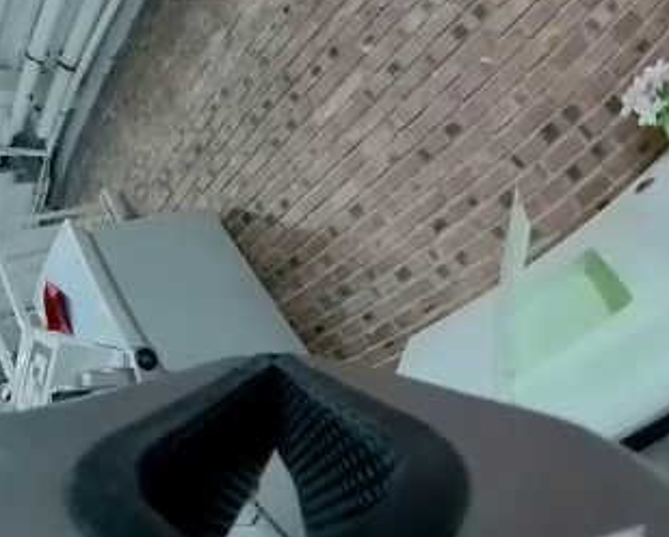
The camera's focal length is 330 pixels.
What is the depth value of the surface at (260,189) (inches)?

43.4

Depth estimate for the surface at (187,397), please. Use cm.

8.2

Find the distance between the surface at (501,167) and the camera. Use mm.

811

